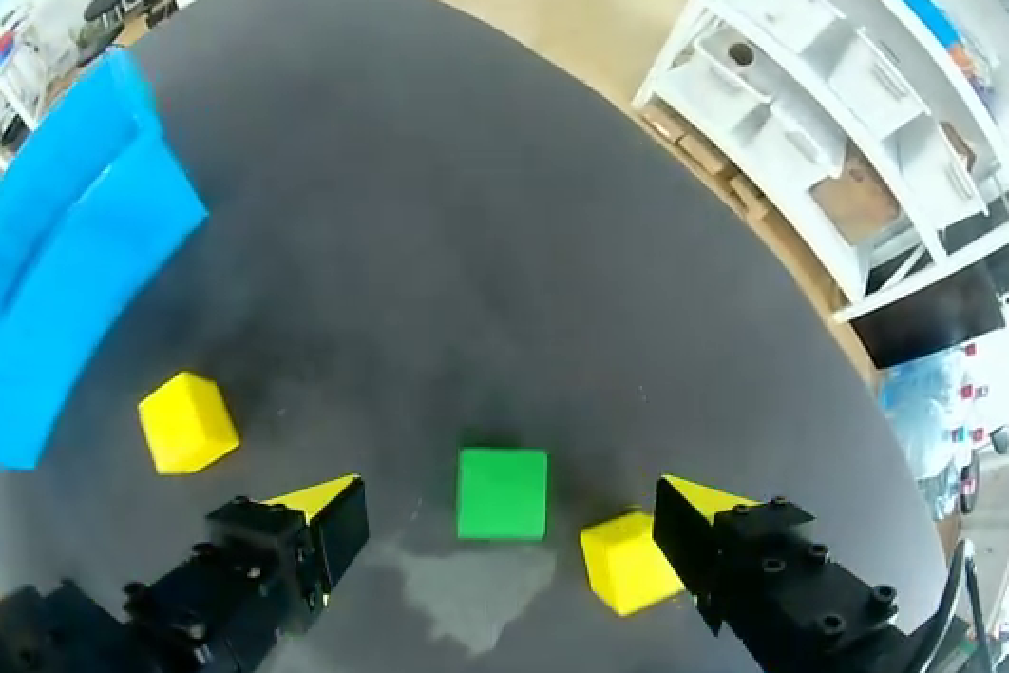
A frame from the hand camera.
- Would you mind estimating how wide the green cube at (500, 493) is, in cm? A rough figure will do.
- About 3 centimeters.
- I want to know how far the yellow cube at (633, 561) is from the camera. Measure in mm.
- About 124 millimeters.
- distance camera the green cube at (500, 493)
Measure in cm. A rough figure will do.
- About 12 centimeters.
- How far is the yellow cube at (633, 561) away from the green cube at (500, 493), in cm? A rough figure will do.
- About 5 centimeters.
